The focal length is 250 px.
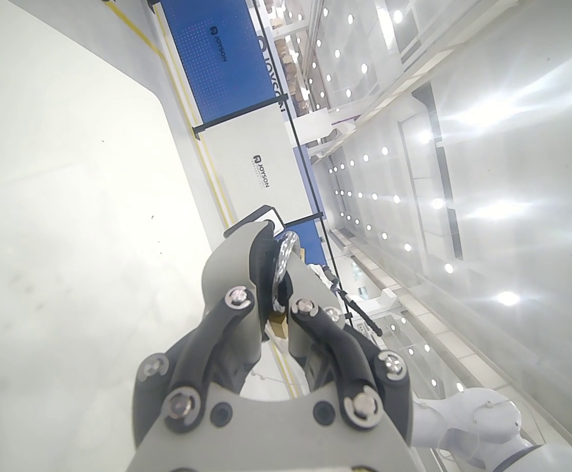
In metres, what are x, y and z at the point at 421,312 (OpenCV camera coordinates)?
(3.224, 1.817, 5.742)

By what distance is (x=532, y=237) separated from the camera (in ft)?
11.40

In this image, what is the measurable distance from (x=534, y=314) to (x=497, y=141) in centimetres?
278.6

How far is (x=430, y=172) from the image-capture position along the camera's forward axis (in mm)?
4852

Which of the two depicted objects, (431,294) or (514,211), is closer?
(514,211)

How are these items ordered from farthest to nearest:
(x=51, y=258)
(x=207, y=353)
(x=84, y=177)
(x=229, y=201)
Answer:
(x=229, y=201)
(x=84, y=177)
(x=51, y=258)
(x=207, y=353)

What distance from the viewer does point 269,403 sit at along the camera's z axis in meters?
0.06

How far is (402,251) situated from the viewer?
630.5cm

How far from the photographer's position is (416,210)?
5512 mm

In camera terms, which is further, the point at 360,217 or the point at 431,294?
the point at 360,217

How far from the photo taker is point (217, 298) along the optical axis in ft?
0.32

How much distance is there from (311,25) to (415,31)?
3.16 meters

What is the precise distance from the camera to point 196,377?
0.06 meters

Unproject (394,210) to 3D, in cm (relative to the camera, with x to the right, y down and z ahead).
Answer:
(271.2, -64.1, 619.2)

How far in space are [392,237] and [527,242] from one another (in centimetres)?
312.4

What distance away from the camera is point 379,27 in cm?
446.2

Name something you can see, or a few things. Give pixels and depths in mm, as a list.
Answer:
- silver shackle [284,246]: 121 mm

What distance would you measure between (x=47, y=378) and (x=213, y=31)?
3.44 meters
